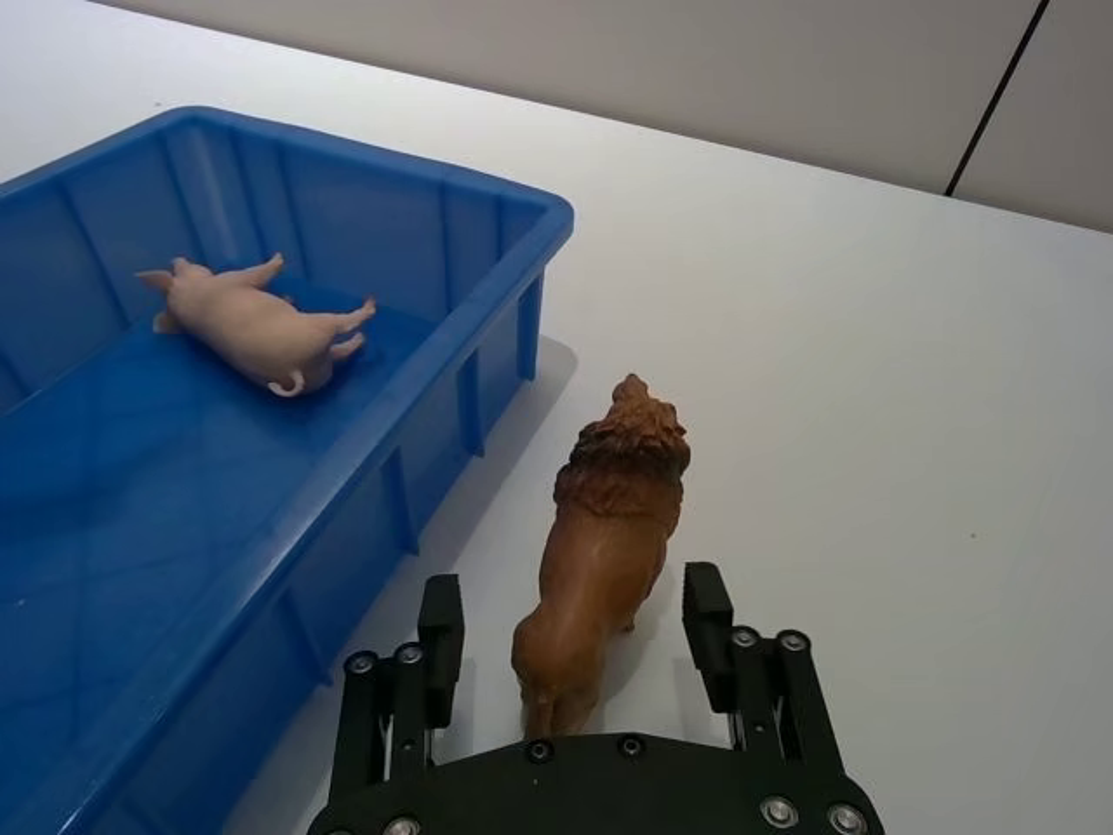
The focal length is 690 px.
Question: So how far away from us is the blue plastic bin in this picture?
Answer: 215 millimeters

